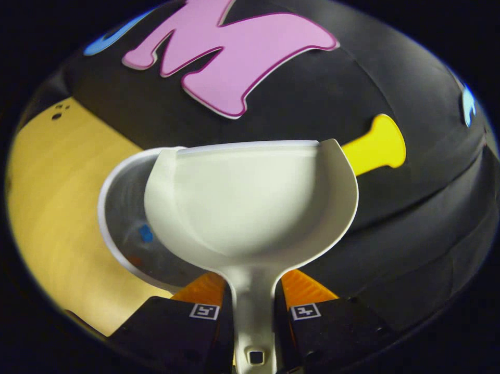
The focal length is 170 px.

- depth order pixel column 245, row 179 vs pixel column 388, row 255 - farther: pixel column 388, row 255
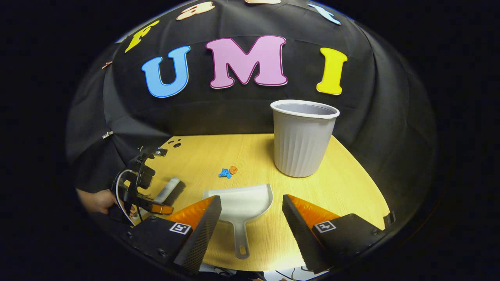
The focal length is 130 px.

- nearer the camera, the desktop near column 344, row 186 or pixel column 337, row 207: pixel column 337, row 207
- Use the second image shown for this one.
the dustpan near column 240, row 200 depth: 13.1 in
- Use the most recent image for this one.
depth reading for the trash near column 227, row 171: 17.4 in
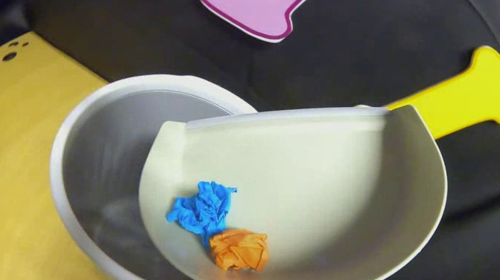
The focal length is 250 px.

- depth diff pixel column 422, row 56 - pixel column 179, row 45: -3.2 in
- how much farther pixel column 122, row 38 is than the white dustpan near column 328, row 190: 6.3 in
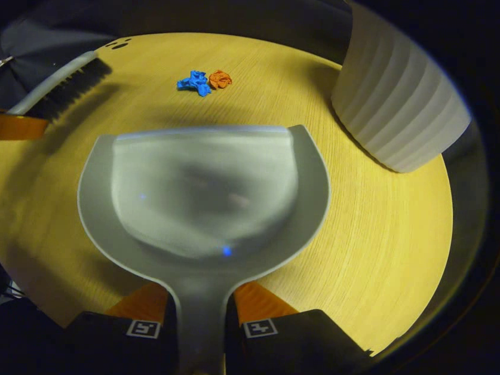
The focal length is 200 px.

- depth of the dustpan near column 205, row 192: 6.4 in
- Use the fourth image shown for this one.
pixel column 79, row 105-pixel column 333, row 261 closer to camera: pixel column 333, row 261
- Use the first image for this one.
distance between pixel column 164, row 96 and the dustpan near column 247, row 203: 14.0 in
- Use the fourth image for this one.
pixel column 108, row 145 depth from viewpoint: 5.7 in
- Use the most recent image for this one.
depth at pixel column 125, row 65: 9.7 in
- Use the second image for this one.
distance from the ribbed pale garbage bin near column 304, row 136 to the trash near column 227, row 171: 11.8 in
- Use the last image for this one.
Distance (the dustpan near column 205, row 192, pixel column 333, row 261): 5.6 in
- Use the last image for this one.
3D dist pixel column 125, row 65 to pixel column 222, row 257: 16.3 in
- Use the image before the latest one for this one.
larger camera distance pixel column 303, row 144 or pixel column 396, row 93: pixel column 396, row 93
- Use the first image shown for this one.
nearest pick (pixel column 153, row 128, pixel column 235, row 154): pixel column 235, row 154
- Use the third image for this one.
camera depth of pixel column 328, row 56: 11.4 in
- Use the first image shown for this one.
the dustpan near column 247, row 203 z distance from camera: 6.2 in
